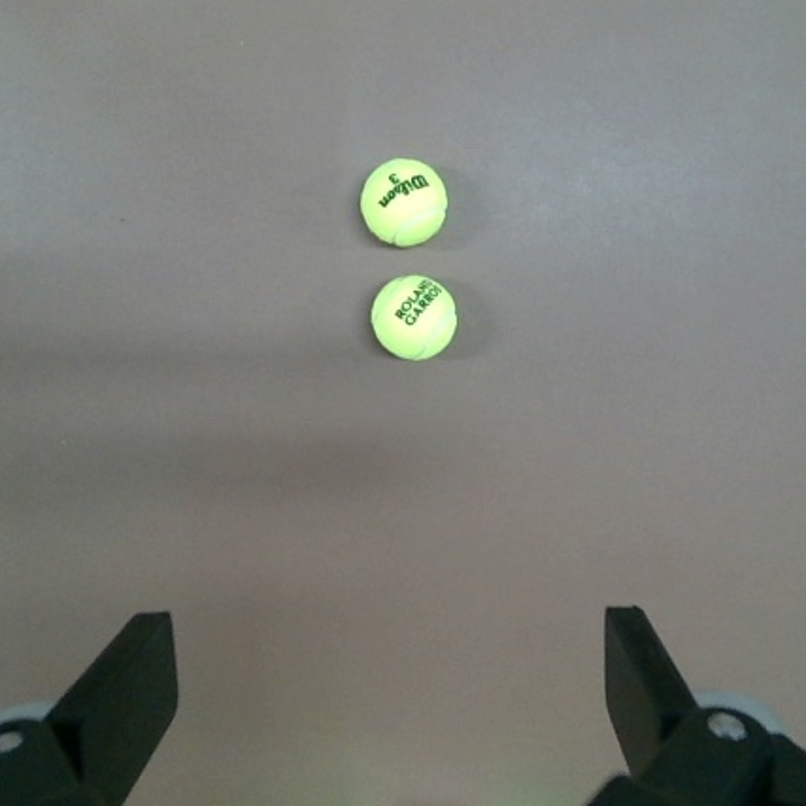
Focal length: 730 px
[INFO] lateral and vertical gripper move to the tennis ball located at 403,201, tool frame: left by 1.3cm, up by 13.1cm
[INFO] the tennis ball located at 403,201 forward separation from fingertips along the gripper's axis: 41.4cm
